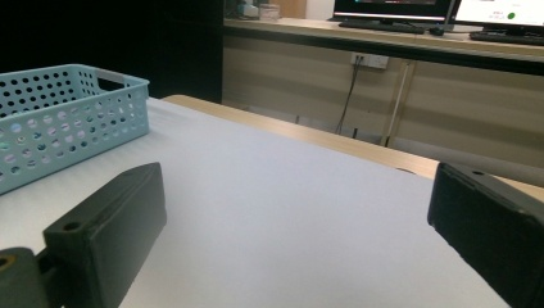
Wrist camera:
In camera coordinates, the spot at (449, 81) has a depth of 4.1 ft.
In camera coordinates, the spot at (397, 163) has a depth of 1.5 ft.
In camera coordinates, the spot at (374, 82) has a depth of 4.5 ft.
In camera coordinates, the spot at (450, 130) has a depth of 4.3 ft.
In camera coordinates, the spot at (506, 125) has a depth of 4.0 ft.
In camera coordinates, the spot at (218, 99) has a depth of 4.7 ft.
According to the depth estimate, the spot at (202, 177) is 1.2 ft from the camera.
